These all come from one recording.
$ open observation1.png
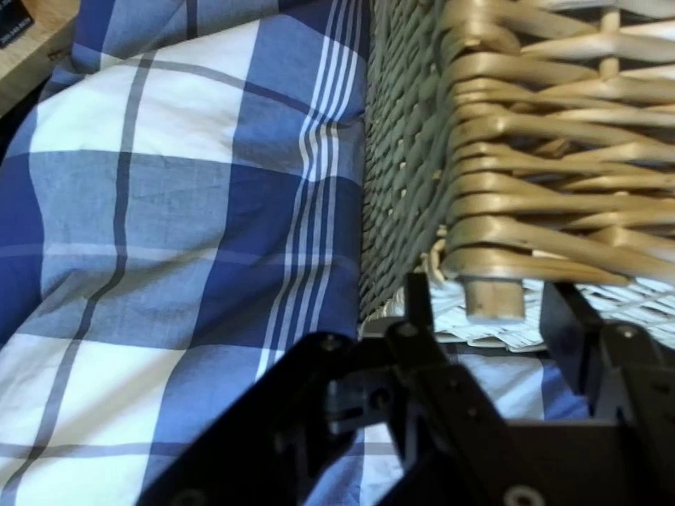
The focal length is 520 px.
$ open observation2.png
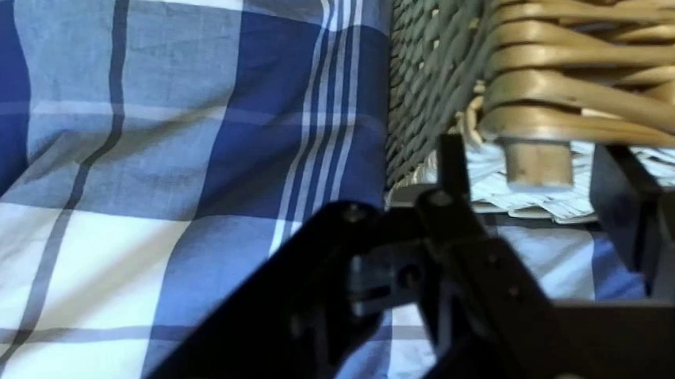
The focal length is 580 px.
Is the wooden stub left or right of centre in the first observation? Right
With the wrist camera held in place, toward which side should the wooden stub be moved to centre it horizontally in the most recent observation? Left
